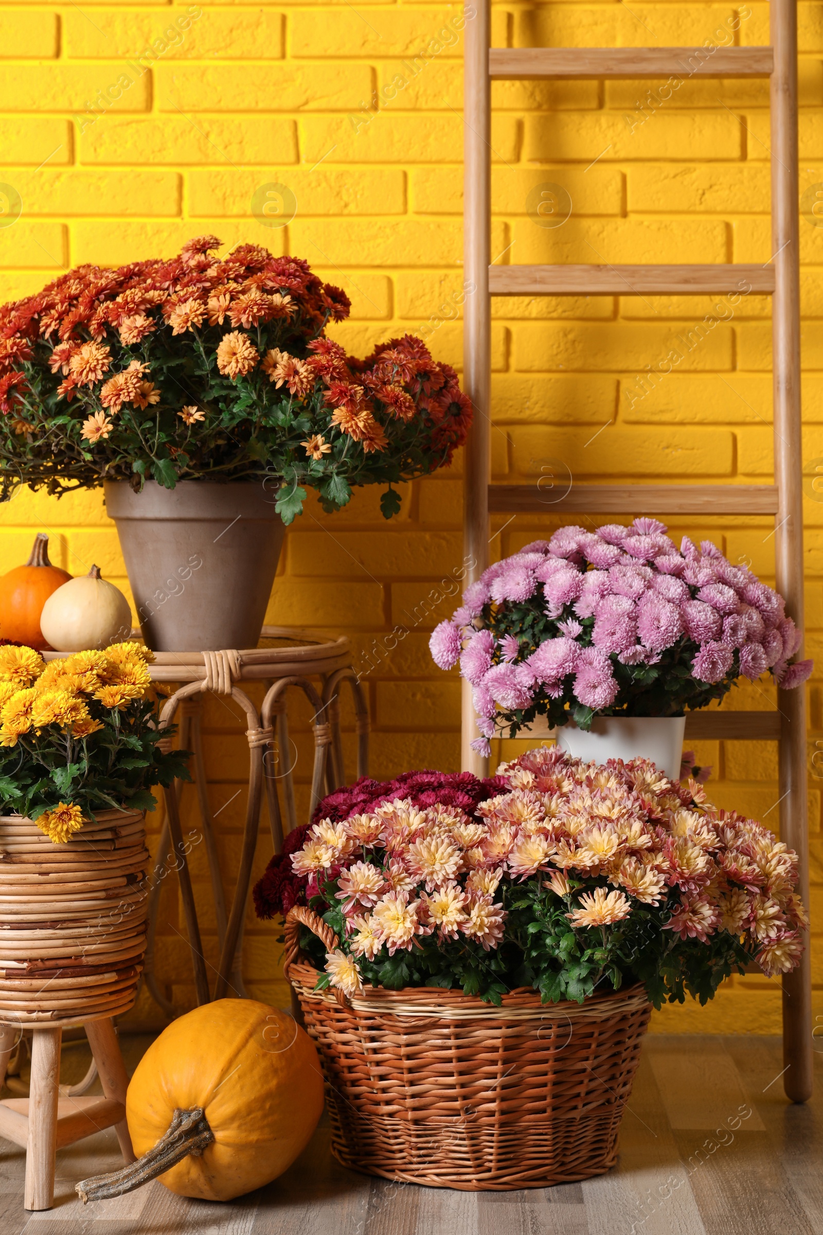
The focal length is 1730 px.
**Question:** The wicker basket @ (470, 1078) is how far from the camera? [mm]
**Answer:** 1680 mm

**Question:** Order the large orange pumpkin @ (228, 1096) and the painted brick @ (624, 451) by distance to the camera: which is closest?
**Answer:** the large orange pumpkin

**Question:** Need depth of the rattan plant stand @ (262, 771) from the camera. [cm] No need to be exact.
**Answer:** 187 cm

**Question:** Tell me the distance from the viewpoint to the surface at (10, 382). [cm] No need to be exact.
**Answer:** 181 cm

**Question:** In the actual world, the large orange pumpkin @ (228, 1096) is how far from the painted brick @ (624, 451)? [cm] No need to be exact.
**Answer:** 96 cm

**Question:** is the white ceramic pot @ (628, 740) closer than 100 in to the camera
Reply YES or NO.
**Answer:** YES

